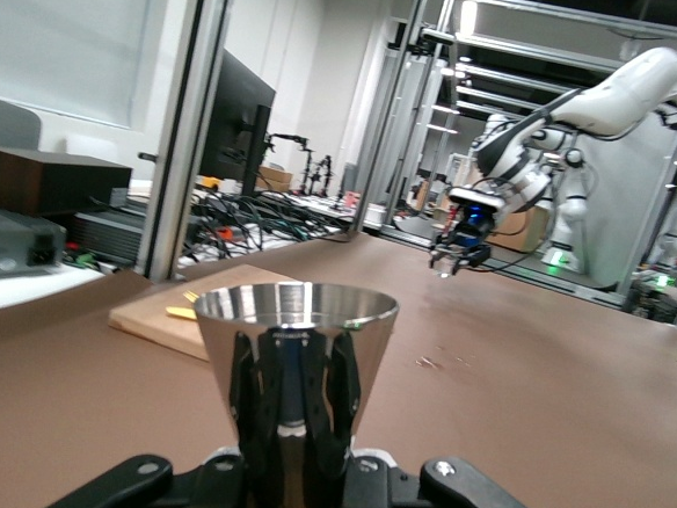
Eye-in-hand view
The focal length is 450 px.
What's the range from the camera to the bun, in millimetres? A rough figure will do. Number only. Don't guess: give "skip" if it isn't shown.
skip
I need the depth offset of point x=496, y=137 relative to the metal cup near x=297, y=354, please. Answer in millimetres. A rough figure will do. Number only. Don't guess: give "skip" if it isn't shown.
919
Distance of point x=124, y=391 from the lens, in millimetres? A rough figure will do. Number only.
345
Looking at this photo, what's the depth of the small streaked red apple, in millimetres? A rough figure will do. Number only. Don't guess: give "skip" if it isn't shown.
skip
